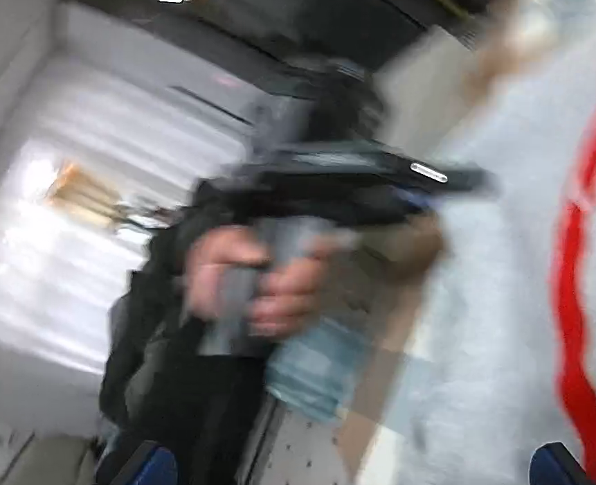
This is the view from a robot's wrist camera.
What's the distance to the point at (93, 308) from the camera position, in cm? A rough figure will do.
255 cm
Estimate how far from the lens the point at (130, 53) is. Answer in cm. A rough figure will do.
254 cm
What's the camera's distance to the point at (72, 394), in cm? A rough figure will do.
242 cm
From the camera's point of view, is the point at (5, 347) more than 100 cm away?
Yes
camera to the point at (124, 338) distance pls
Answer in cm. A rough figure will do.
174 cm
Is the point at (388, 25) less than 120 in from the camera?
Yes
